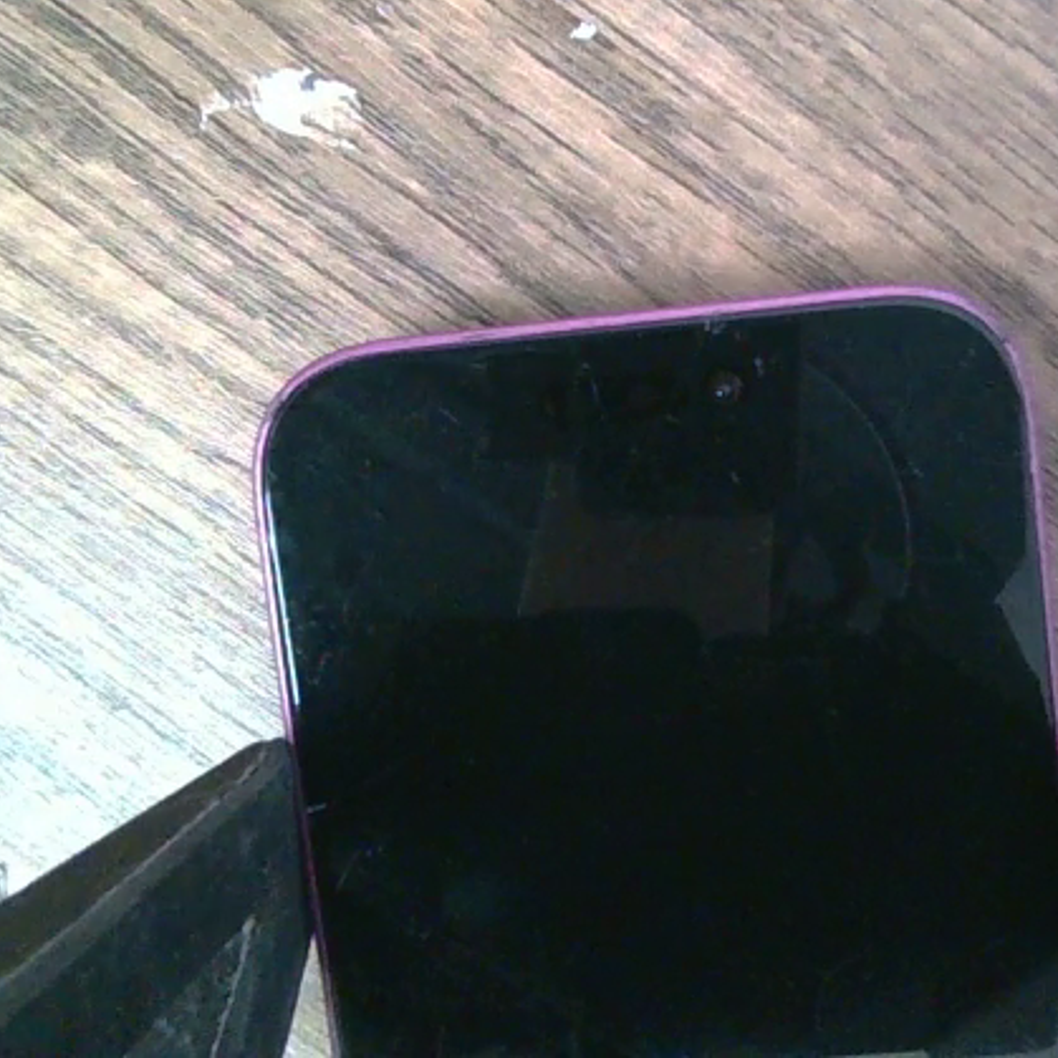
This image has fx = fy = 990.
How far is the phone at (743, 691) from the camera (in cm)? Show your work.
Physical size ≈ 7.2 cm
Edges: (291, 730), (1049, 665)
Size in pixels = √((1049 - 291)² + (730 - 665)²) = 761 px
Distance from the camera = focal length × physical size / size in pixels = 990 × 7.2 / 761 = 9.4 cm
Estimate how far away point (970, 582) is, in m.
0.09
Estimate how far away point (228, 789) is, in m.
0.08
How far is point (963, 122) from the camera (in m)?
0.10
